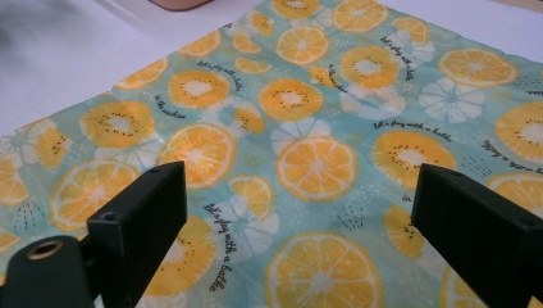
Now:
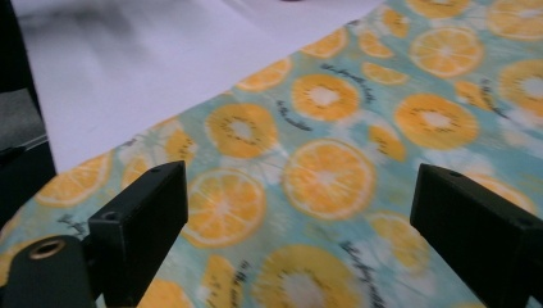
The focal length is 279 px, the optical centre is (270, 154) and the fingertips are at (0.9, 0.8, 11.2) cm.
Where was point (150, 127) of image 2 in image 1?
[18, 128]
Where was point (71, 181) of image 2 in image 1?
out of view
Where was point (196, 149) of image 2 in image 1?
[70, 144]
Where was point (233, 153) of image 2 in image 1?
[110, 144]
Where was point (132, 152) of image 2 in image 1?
out of view
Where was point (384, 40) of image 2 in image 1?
[254, 39]
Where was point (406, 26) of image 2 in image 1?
[272, 26]
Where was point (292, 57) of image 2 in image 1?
[170, 57]
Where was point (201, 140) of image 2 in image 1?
[76, 136]
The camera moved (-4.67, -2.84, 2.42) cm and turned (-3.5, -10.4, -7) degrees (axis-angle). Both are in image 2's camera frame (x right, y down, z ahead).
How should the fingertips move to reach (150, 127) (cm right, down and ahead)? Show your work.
Match in image 1: (18, 128)
Lens distortion: small
Without the rotation = (18, 128) rotated by (3.5, 10.4, 7) degrees = (101, 91)
Disparity in x = 101 − 150 = -49 px
Pixels from centre = 101 − 270 = -169 px
Depth = (focal length × move right − pixels from centre × move ahead) ÷ disparity = (279 × (-4.67) − (-169) × 2.42) ÷ (-49) = (-1302.93 − (-408.98)) ÷ (-49) = -893.95 ÷ (-49) = 18.2 cm
Right of the camera = (x − centre x) × depth ÷ focal length = (150 − 270) × 18.2 ÷ 279 = -7.8 cm
Down from the camera = (y − centre y) × depth ÷ focal length = (127 − 154) × 18.2 ÷ 279 = -1.8 cm
Offset = (right, down, depth) − fingertips = (-7.8, -1.8, 18.2) − (0.9, 0.8, 11.2) = (-8.7, -2.6, 7.0) cm
Between the fingers? no
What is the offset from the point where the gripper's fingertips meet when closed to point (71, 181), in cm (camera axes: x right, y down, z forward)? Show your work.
Match in image 1: out of view, so can't triangulate
Estimated depth ≈ 17.2 cm
Right of the camera = (x − centre x) × depth ÷ focal length = (71 − 270) × 17.2 ÷ 279 = -12.3 cm
Down from the camera = (y − centre y) × depth ÷ focal length = (181 − 154) × 17.2 ÷ 279 = 1.7 cm
Offset = (right, down, depth) − fingertips = (-12.3, 1.7, 17.2) − (0.9, 0.8, 11.2) = (-13.2, 0.9, 6.0) cm
Between the fingers? no
